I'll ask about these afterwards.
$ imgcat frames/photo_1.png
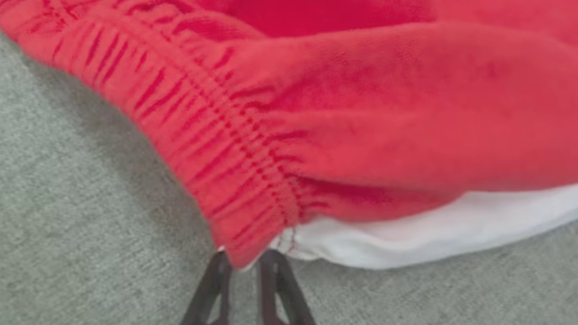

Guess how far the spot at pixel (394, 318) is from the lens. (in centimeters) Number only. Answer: 12
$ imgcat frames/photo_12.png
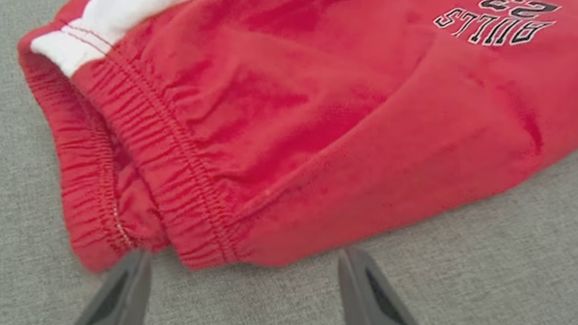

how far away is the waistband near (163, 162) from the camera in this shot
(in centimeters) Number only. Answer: 14
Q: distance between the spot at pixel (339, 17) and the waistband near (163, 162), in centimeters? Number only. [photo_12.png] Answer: 12
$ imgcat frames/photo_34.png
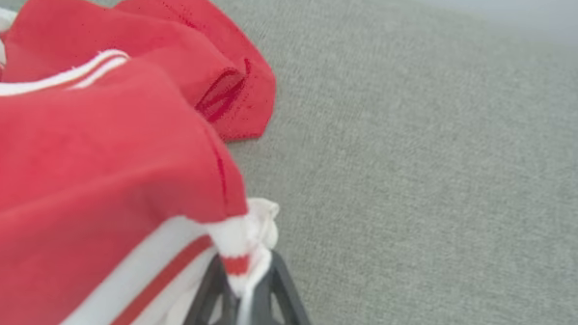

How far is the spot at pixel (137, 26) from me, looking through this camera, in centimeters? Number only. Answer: 23
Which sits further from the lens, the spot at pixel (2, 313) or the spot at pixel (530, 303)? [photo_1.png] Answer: spot at pixel (530, 303)
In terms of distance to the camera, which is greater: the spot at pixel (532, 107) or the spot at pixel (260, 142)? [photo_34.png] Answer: spot at pixel (532, 107)
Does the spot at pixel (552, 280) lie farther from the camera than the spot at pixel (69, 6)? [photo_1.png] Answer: Yes.
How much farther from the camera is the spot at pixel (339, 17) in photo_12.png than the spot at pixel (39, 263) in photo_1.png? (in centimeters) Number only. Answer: 13
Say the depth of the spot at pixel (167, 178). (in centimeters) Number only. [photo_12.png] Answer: 14
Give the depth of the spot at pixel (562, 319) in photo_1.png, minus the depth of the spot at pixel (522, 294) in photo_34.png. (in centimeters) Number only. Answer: -7
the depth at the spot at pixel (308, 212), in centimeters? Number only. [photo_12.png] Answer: 15
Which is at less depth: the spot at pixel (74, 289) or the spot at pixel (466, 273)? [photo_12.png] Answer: spot at pixel (74, 289)
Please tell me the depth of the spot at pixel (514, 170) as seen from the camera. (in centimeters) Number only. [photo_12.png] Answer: 20
